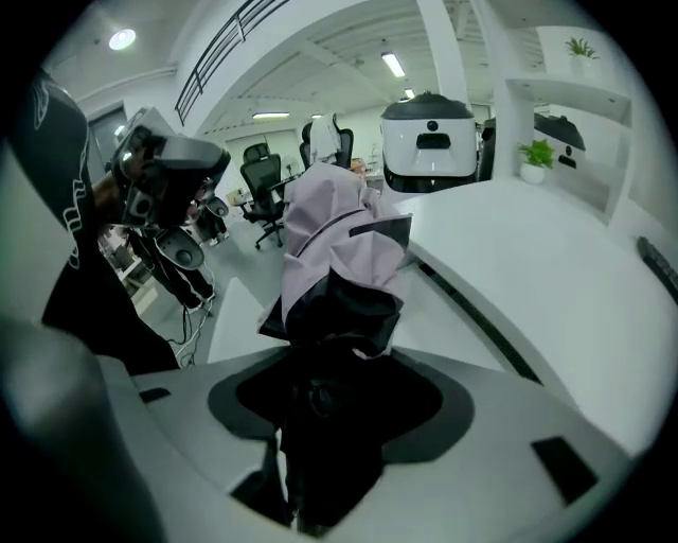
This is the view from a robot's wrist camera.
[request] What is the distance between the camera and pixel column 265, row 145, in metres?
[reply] About 1.337 m from the camera.
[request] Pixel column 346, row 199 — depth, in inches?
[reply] It's about 4.0 in away.
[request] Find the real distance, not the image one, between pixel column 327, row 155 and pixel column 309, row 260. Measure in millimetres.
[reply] ~1364 mm
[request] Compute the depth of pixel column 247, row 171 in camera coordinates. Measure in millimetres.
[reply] Maybe 1302 mm.
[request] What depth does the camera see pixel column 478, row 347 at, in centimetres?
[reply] 16.1 cm.
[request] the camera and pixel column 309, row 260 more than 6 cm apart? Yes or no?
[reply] yes
